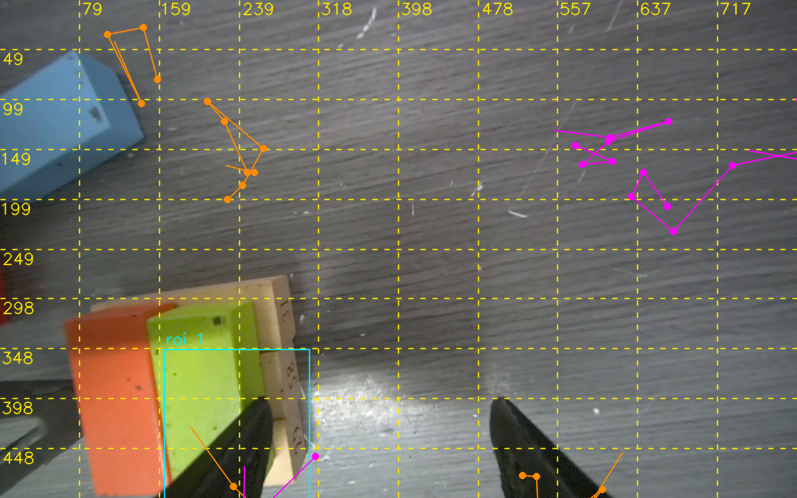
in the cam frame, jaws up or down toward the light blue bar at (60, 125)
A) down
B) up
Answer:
B)
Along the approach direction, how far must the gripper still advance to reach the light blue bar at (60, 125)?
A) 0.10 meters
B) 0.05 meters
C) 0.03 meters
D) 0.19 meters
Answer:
B)
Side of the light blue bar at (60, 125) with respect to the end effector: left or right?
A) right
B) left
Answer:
B)
